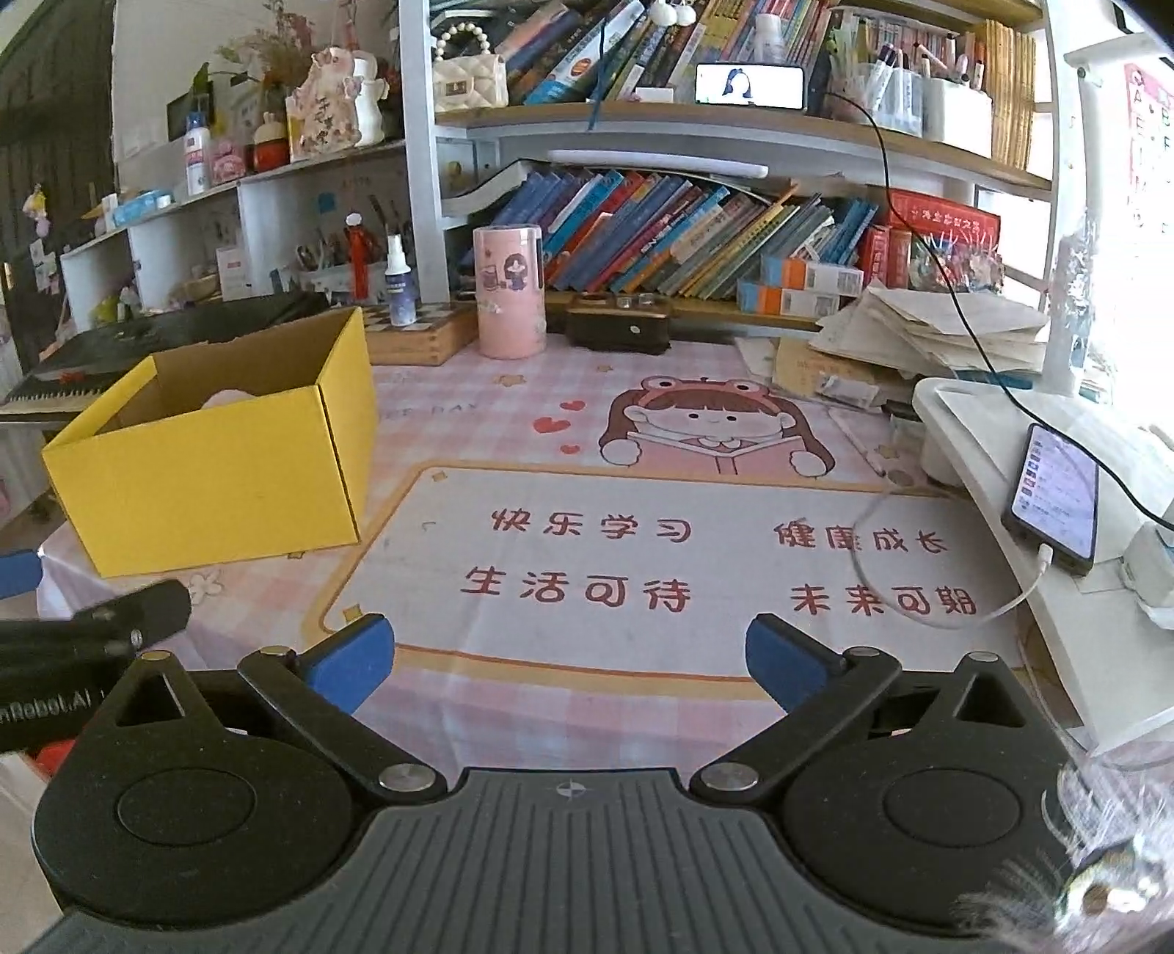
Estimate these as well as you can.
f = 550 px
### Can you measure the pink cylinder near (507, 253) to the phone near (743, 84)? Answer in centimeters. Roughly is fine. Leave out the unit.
39

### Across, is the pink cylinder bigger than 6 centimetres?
Yes

